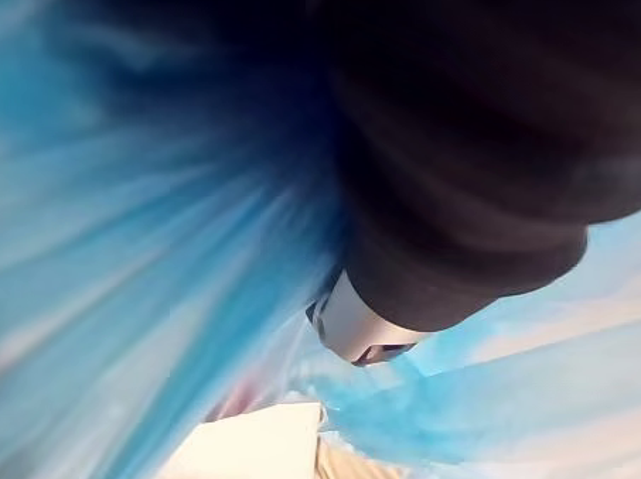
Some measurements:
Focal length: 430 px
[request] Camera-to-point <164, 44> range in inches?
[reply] 2.7
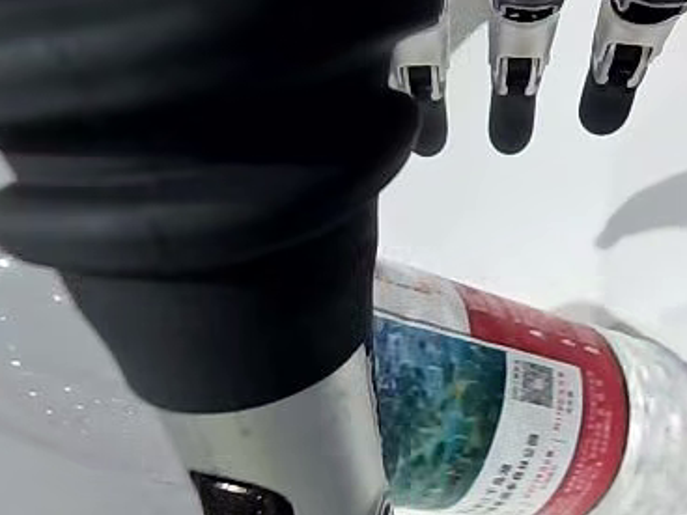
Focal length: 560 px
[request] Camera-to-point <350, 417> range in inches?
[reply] 2.7
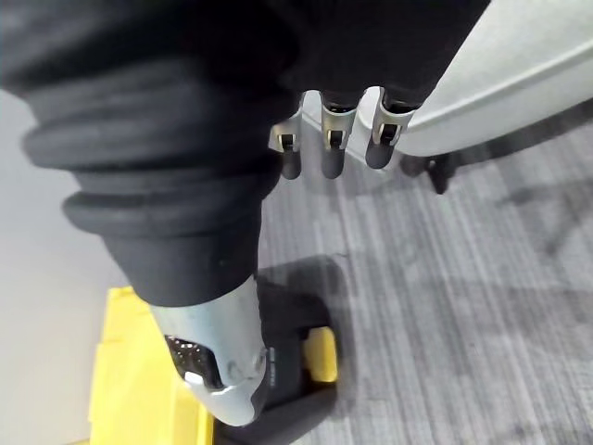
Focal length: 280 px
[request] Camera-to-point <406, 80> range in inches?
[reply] 3.5
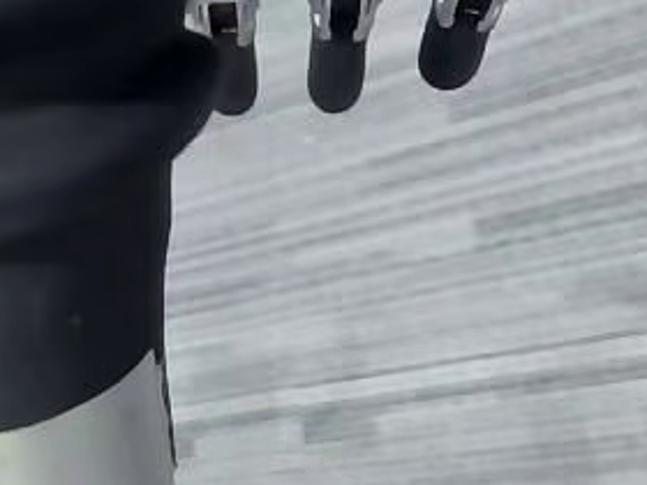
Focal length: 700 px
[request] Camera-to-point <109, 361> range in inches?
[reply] 2.4
